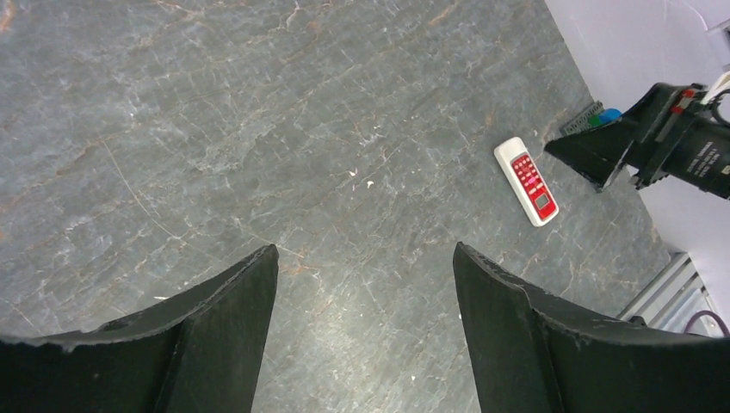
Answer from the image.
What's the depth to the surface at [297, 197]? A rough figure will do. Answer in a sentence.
The surface at [297, 197] sits about 42 cm away.
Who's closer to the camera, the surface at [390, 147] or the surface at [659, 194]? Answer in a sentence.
That's the surface at [390, 147].
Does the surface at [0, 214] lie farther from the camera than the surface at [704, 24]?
no
